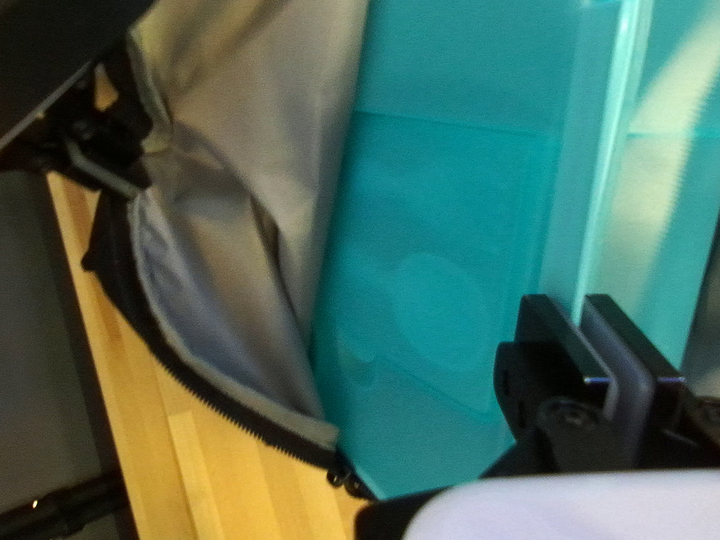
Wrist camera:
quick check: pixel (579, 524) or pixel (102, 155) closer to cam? pixel (579, 524)
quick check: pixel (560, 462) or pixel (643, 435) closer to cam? pixel (560, 462)
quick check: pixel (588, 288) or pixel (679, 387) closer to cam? pixel (679, 387)
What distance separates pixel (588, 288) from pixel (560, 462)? 5.4 centimeters
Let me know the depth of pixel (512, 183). 17.1 centimeters
